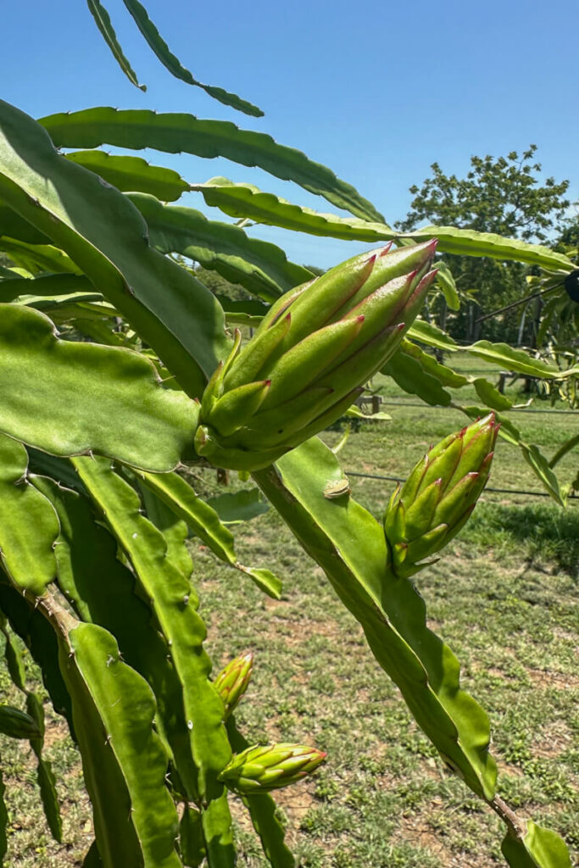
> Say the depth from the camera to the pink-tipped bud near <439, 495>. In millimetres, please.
About 496 mm
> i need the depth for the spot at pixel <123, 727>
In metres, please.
About 0.502 m
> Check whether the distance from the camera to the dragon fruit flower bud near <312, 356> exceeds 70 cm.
Nope
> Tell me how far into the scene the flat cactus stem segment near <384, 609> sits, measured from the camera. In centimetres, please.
About 49.4 cm
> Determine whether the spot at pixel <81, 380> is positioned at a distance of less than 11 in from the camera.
Nope
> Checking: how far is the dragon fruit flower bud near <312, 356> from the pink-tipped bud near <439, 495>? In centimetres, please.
About 13.7 cm
